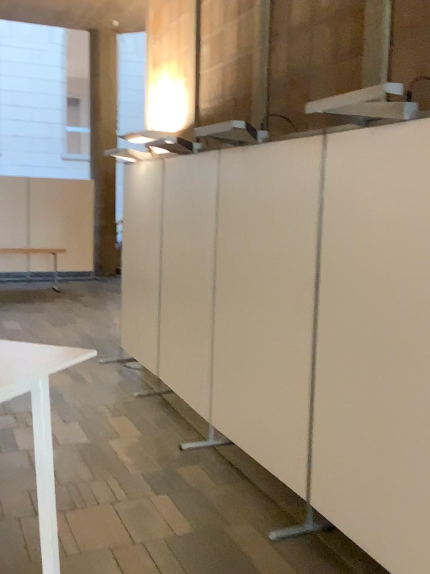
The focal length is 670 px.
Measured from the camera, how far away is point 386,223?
8.81 ft

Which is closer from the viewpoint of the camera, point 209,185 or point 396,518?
point 396,518

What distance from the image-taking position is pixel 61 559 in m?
3.03

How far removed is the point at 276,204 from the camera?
3.56 meters

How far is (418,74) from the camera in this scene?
284 cm

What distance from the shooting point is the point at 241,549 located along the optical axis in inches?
123

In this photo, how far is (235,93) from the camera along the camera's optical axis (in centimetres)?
455

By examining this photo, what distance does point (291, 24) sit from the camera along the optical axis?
3824 mm

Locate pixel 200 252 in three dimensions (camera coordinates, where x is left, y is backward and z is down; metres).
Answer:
(0.10, -4.48, -0.23)

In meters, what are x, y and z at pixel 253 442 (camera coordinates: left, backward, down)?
(-0.23, -3.91, 0.90)

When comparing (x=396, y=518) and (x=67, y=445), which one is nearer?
(x=396, y=518)

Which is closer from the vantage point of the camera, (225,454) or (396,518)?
(396,518)

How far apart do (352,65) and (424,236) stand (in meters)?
1.25

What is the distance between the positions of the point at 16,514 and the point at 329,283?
1944mm

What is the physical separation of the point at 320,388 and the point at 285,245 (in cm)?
76

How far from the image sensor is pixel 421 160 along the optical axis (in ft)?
8.10

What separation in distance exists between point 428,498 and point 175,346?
8.94 feet

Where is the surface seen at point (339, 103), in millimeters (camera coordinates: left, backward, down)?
(-453, -2409, -668)

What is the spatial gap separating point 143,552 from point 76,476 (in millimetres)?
949

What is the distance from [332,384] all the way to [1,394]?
186 centimetres

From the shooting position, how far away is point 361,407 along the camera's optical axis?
9.44ft
